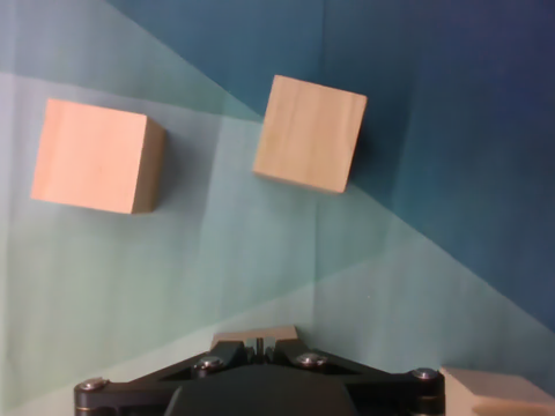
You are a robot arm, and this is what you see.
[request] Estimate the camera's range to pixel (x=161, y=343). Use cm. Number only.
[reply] 36.8
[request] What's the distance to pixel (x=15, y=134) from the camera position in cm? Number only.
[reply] 36.1
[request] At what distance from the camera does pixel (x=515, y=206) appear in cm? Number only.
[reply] 37.7
